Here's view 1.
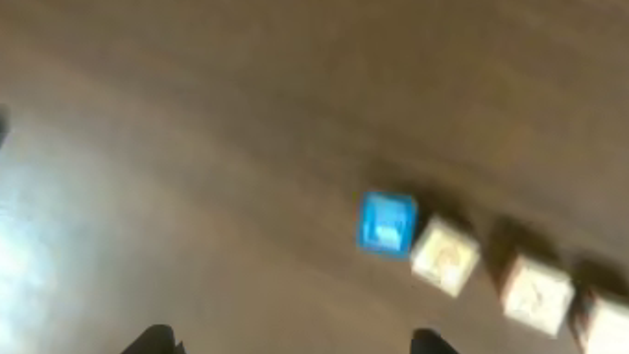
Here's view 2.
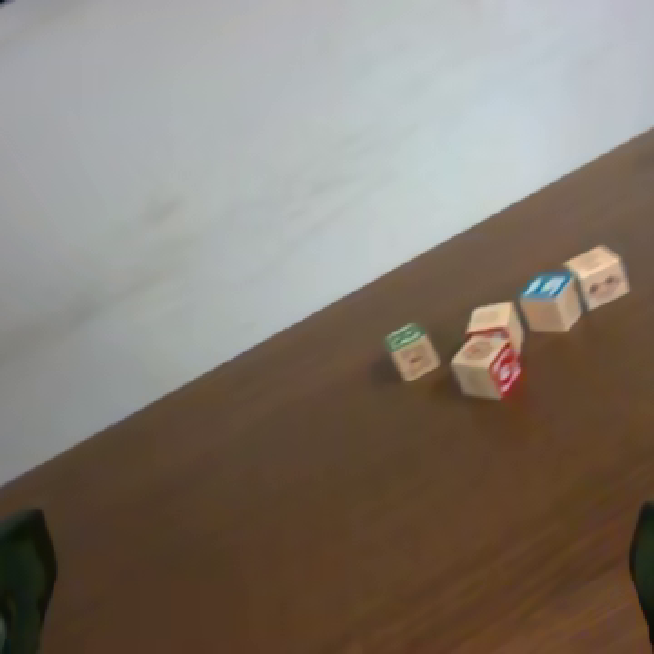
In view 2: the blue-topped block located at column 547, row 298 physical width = 4.3 cm
